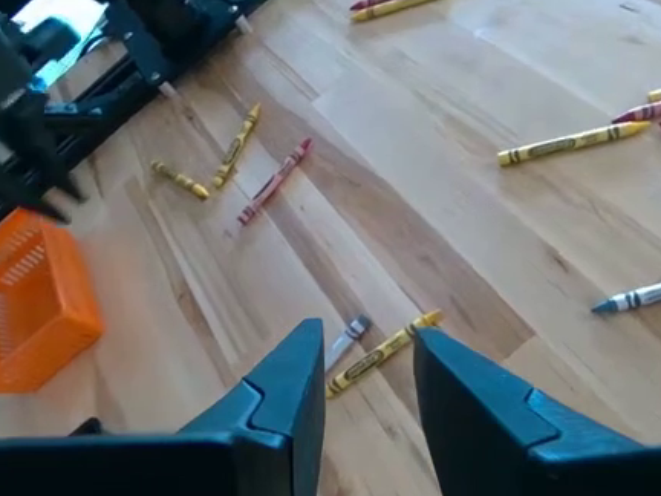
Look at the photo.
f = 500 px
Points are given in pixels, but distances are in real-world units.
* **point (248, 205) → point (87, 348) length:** 187 mm
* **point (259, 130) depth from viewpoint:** 459 mm
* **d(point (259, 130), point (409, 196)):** 171 mm
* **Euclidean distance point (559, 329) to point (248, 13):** 459 mm
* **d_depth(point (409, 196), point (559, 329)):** 80 mm
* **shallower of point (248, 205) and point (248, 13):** point (248, 205)
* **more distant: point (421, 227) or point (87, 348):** point (87, 348)
